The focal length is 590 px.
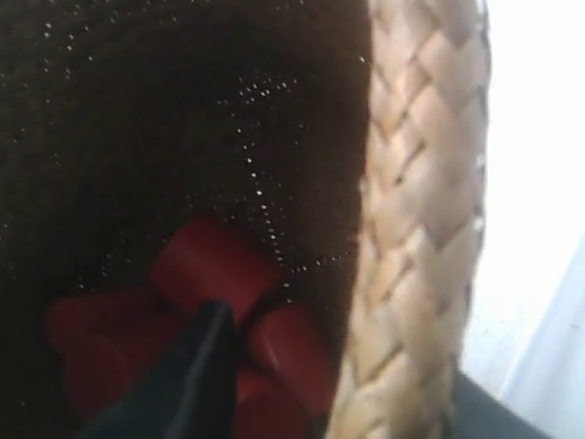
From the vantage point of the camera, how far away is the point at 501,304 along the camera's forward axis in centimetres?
37.5

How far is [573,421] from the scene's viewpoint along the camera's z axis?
33.1 cm

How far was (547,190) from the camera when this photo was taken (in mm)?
422

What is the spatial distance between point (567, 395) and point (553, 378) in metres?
0.011

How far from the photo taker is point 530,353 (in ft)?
1.166

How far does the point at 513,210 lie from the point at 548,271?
52mm

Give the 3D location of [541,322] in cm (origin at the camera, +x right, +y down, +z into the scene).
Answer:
(15.1, 6.2, 36.5)

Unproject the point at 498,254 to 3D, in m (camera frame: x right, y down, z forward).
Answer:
(0.137, 0.023, 0.396)

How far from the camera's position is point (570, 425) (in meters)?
0.330

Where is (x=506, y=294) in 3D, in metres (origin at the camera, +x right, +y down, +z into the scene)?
(0.135, 0.047, 0.378)

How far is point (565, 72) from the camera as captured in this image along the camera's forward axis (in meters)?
0.489

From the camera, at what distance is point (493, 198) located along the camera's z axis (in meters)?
0.425

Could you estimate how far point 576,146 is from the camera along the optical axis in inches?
17.36

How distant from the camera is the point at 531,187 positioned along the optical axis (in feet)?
1.398
